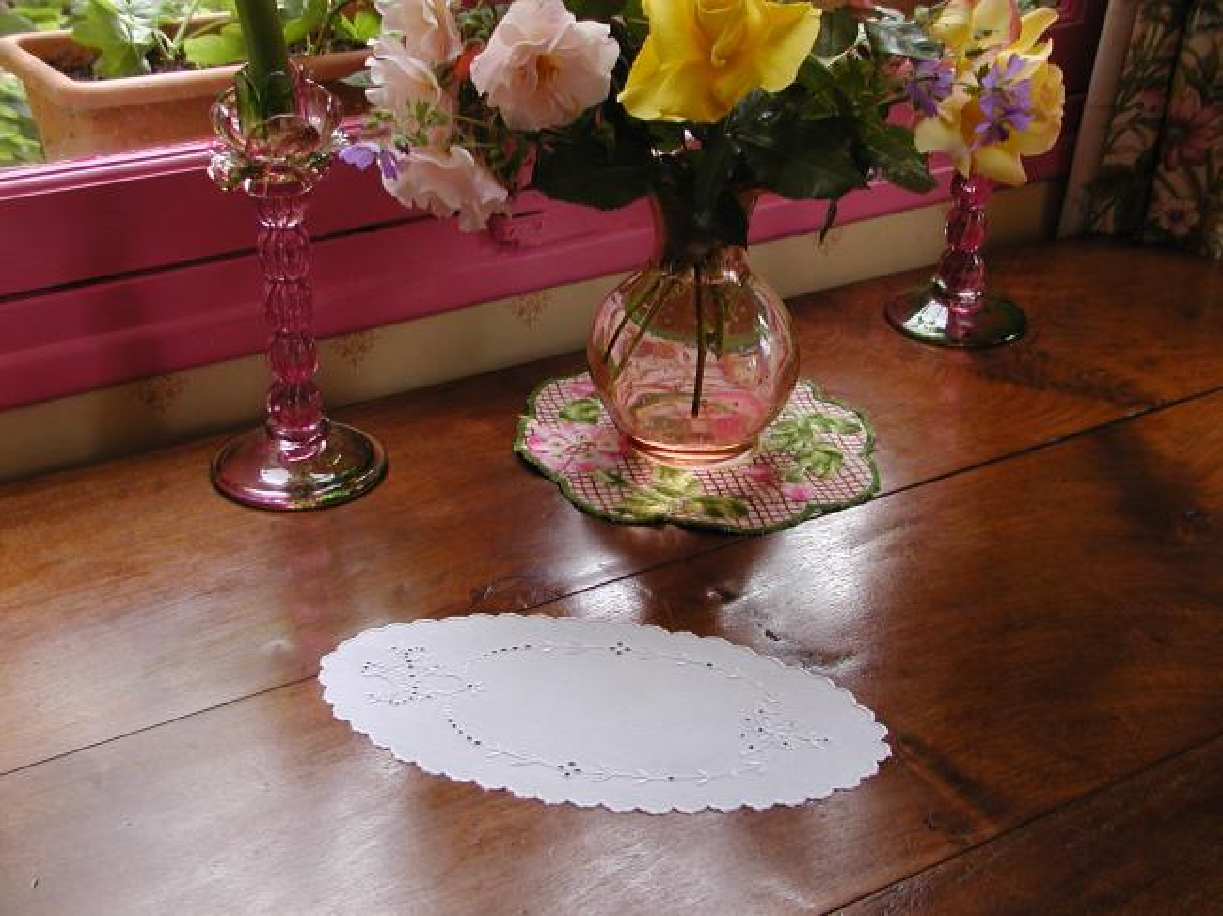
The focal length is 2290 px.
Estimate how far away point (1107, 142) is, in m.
1.599
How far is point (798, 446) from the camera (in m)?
1.289
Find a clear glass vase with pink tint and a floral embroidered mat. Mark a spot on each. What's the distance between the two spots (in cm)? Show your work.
Clear glass vase with pink tint: at (693, 347), depth ≈ 122.4 cm
Floral embroidered mat: at (702, 499), depth ≈ 123.0 cm
Difference across the image ≈ 8.2 cm
Depth difference = 123.0 − 122.4 = 0.6 cm
Straight-line distance = √(difference across the image² + depth difference²) = √(8.2² + 0.6²) = 8.2 cm
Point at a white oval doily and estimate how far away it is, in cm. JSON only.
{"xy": [601, 715], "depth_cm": 105.9}
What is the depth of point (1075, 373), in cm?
139.9
